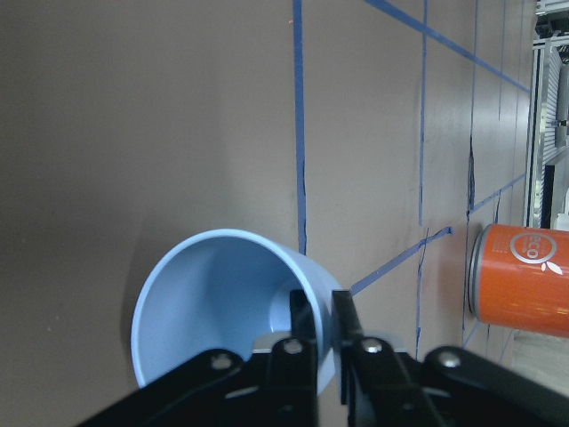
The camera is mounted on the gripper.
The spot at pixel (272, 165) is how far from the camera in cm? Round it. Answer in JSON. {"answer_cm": 25}
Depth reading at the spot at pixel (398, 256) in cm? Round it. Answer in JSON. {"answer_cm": 43}
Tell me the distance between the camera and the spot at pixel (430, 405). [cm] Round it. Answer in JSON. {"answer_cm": 8}
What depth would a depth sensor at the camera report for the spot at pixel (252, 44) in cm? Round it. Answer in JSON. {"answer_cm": 22}
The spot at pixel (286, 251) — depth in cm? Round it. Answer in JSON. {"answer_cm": 16}
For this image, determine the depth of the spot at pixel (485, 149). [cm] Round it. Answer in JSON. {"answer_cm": 72}
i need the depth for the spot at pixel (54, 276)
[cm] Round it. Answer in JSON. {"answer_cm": 15}
